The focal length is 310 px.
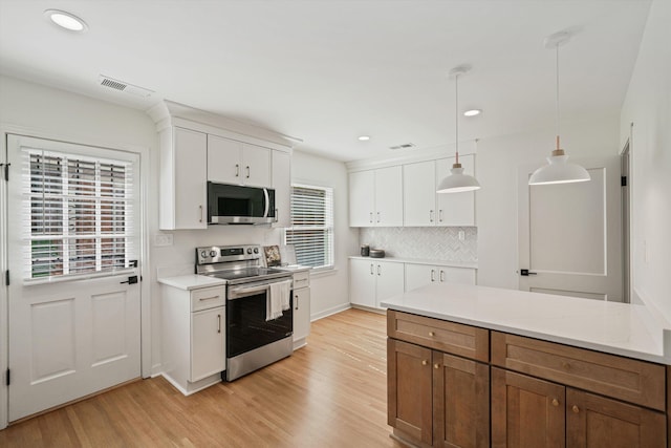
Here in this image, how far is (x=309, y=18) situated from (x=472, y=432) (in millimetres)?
2423

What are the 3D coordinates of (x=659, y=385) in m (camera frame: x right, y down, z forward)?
(1.30, 0.65, 1.25)

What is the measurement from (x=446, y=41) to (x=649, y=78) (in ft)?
3.63

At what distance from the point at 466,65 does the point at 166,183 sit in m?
2.72

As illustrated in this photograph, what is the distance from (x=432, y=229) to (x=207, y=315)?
348cm

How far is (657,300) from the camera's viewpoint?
5.07 ft

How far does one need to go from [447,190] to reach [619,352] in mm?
1249

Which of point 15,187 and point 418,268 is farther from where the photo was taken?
point 418,268

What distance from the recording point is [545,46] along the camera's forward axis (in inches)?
74.5

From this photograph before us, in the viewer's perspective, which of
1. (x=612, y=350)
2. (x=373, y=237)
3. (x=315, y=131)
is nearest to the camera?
(x=612, y=350)

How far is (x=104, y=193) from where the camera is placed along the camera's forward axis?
2.74 metres

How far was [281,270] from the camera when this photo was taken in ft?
11.7

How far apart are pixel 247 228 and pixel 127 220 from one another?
1.26 m

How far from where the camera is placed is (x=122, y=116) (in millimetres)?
2830

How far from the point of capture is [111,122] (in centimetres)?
277

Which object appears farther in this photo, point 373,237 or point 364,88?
point 373,237

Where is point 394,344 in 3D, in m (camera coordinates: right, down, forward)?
(0.39, 0.79, 2.04)

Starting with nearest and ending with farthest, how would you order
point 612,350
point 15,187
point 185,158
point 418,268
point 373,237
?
point 612,350, point 15,187, point 185,158, point 418,268, point 373,237

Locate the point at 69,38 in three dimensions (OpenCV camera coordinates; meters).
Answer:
(-1.56, -1.09, 1.83)

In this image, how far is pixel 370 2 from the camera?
1532 millimetres

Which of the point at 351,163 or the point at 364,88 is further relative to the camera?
the point at 351,163

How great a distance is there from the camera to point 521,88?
8.24ft

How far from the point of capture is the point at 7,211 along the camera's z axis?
7.40 feet
